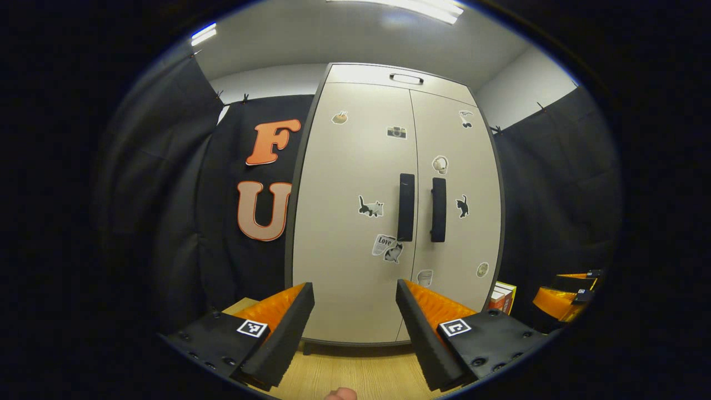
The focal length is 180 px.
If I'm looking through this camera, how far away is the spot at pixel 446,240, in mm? Depth: 353mm.
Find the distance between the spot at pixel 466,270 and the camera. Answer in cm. 34.3cm, roughly.
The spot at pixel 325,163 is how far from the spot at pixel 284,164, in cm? It's about 60.3cm.
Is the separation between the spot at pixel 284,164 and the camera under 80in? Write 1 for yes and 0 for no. 1
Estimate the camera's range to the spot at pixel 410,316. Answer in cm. About 9.3cm.
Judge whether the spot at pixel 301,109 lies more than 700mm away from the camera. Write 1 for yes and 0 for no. 1
